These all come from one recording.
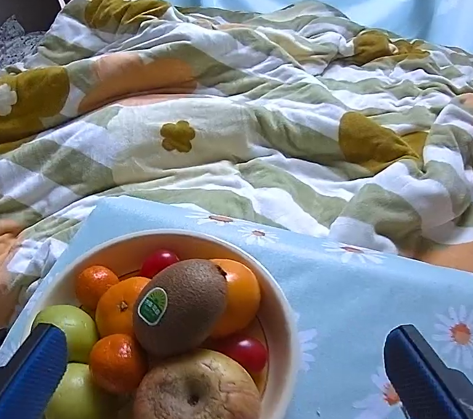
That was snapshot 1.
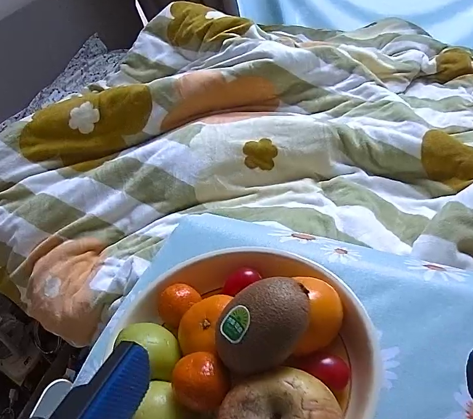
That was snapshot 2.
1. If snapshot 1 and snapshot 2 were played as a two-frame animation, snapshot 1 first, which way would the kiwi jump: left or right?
right
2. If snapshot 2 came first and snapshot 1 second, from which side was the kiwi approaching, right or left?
right
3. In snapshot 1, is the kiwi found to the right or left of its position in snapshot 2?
left
